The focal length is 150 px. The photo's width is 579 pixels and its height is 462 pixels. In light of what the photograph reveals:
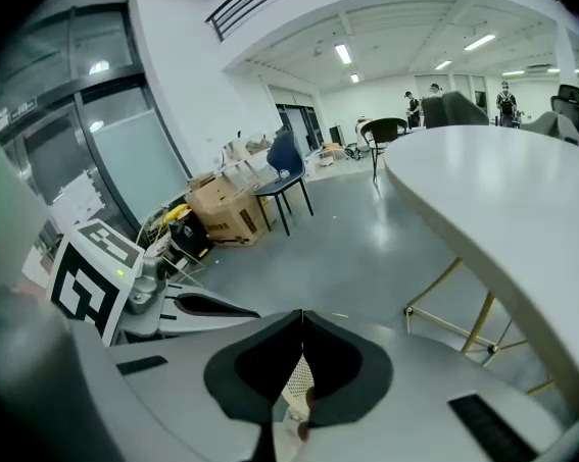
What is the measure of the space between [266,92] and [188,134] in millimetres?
2401

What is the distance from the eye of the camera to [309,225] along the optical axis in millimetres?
1522

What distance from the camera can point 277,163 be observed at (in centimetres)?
159.6

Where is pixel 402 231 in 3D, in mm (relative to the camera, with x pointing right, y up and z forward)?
(824, 0, 961)

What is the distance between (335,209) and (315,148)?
490.8 centimetres

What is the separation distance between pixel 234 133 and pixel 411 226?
283.2cm

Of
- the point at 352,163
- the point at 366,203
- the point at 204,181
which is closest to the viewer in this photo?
the point at 366,203

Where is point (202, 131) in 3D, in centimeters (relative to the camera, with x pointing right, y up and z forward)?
(-127.4, 143.6, 186.7)

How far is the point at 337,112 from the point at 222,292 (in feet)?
24.584

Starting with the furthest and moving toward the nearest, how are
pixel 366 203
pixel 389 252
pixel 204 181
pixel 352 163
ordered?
pixel 352 163, pixel 204 181, pixel 366 203, pixel 389 252

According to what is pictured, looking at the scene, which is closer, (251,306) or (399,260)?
(399,260)

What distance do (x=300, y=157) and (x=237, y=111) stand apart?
6.725ft

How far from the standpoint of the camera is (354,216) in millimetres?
1349

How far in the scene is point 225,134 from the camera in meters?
2.185

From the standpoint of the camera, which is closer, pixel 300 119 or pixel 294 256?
pixel 294 256

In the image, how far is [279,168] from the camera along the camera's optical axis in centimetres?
162.3

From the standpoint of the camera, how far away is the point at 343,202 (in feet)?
5.435

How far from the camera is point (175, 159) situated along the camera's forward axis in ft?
6.245

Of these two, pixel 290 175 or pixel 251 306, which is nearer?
pixel 251 306

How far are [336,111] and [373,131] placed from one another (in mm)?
5779

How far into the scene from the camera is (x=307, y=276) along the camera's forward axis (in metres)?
1.002

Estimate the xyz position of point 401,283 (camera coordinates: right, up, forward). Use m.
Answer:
(0.596, -0.281, 0.682)

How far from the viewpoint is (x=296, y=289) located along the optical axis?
956mm
